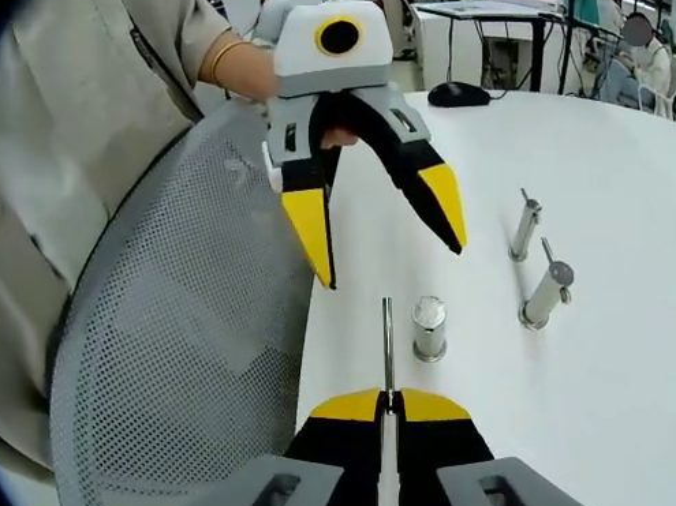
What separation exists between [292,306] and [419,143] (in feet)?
0.686

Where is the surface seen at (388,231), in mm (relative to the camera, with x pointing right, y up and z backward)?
(49, 21, -277)

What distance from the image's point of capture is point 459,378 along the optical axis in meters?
0.176

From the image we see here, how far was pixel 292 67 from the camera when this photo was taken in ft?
0.478

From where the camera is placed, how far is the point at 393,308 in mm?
228

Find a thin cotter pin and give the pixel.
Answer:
(388, 345)

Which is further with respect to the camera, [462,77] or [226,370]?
[462,77]

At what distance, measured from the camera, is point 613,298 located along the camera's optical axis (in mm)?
163

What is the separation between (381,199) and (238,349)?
0.694ft

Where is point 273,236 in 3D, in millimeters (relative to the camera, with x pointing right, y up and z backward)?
(-66, 17, -291)

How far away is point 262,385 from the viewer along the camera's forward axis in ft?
0.828

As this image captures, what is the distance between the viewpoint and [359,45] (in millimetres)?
140

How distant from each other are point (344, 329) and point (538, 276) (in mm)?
172

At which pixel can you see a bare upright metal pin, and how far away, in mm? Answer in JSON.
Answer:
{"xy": [430, 328], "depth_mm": 144}

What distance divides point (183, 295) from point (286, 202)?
0.455 ft

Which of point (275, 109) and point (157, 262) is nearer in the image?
point (275, 109)

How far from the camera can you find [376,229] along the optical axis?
283mm

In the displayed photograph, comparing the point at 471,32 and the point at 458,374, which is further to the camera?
the point at 471,32

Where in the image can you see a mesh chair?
(185, 318)

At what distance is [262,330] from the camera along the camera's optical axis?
0.265 m
